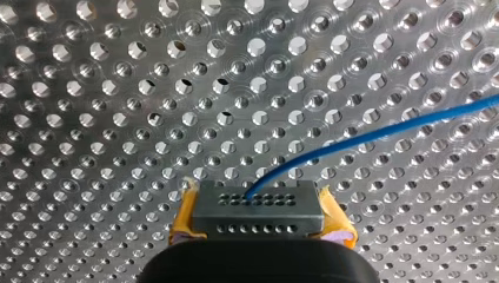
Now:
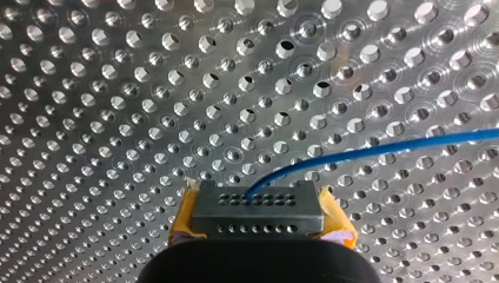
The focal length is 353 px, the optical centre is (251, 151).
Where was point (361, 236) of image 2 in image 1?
hidden
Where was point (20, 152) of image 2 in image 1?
out of view
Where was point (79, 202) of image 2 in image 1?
out of view
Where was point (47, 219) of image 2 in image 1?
out of view
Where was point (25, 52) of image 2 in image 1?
out of view
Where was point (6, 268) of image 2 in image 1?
out of view
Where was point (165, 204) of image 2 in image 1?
[27, 238]
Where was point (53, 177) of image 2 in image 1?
out of view
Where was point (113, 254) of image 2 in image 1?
out of view
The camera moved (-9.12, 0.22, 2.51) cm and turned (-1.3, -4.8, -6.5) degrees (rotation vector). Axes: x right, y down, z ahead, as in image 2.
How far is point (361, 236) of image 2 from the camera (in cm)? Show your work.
Same point in image 1: hidden, so can't triangulate
Depth ≈ 24.3 cm
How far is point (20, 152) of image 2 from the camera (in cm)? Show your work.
Same point in image 1: out of view, so can't triangulate
Depth ≈ 26.3 cm
